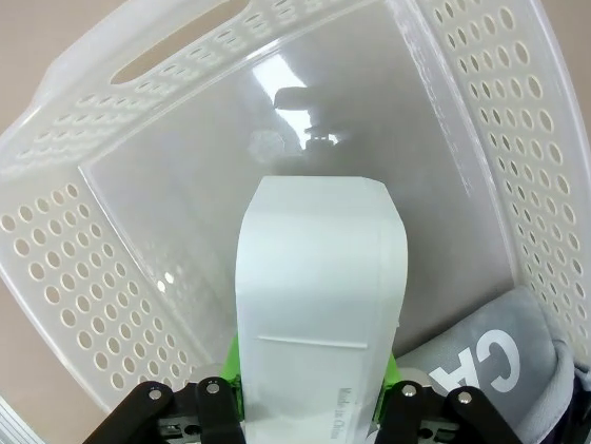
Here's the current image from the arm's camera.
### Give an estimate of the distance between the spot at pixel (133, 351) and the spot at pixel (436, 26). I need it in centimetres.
~21 cm

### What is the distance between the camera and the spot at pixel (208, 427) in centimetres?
~8 cm

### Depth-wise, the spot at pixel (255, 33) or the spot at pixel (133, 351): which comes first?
The spot at pixel (255, 33)

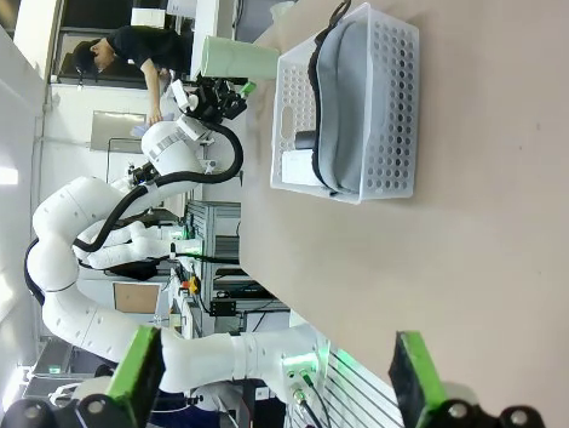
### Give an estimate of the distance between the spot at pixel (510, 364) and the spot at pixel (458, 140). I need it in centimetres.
~21 cm

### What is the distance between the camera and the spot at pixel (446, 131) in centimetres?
~42 cm

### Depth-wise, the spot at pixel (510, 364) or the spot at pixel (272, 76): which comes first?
The spot at pixel (510, 364)

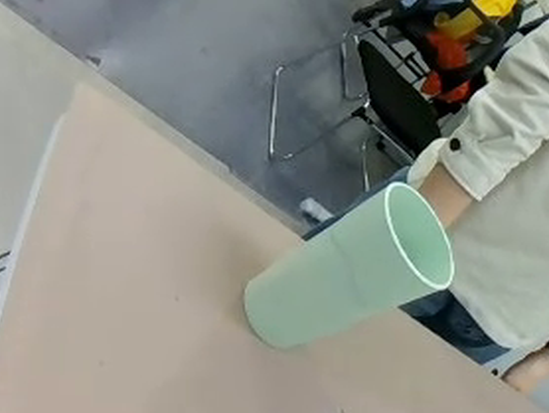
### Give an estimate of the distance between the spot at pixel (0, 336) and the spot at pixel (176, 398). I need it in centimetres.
~14 cm

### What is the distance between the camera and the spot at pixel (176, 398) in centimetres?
~49 cm

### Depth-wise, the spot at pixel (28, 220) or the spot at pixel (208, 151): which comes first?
The spot at pixel (28, 220)

